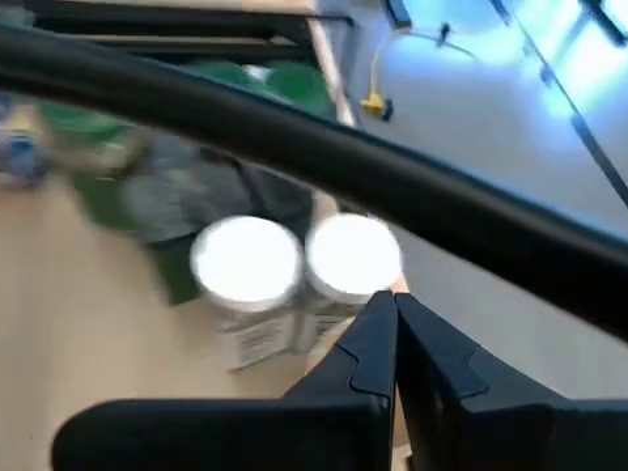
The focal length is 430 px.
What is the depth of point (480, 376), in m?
0.063
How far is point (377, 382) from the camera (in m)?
0.061
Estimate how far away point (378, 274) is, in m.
0.199
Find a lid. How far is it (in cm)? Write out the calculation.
Position in the image: (246, 261)
Opposite edges: (191, 264), (301, 264)
Span in pixels = 301 - 191 = 110 px
Actual span ≈ 4.8 cm
Depth = focal length * actual span / span in pixels = 430 * 4.8 / 110 = 18.8 cm
